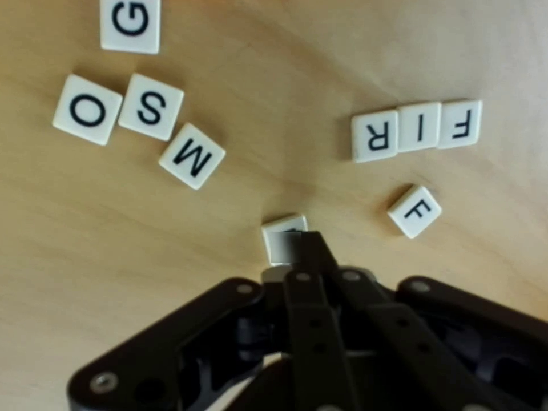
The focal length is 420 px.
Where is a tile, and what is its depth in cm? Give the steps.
Position in the image: (88, 106)
Edges: (60, 99), (115, 120)
Apparent span = √((115 − 60)² + (120 − 99)²) = 59 px
Real span ≈ 1.9 cm
Distance from the camera = focal length × real span / apparent span = 420 × 1.9 / 59 = 13.5 cm
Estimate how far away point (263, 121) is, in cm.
16.1
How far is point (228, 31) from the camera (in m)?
0.15
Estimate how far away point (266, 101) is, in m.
0.16
